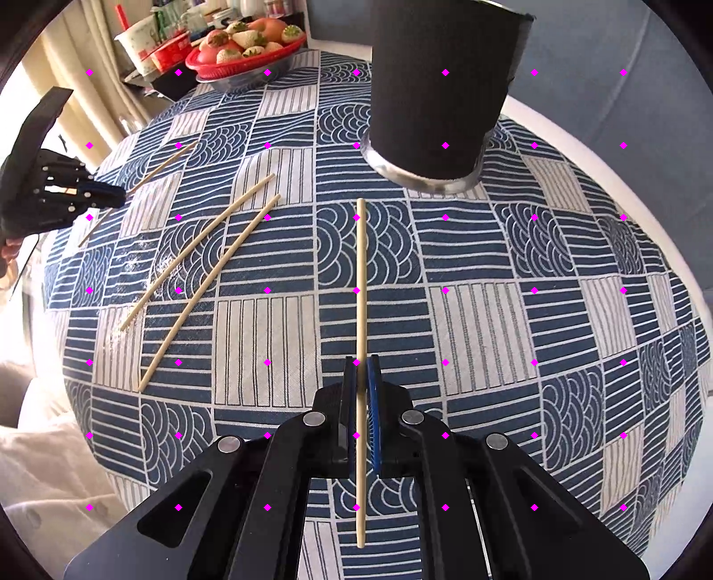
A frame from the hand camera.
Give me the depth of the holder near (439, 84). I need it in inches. 5
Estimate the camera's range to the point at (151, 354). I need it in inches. 7
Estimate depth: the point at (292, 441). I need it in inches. 3
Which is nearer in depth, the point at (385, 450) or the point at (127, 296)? point at (385, 450)
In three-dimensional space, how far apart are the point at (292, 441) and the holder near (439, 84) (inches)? 8
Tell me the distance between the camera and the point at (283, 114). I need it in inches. 10
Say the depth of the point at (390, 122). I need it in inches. 7
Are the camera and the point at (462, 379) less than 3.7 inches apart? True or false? false
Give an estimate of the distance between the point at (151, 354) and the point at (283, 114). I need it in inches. 11
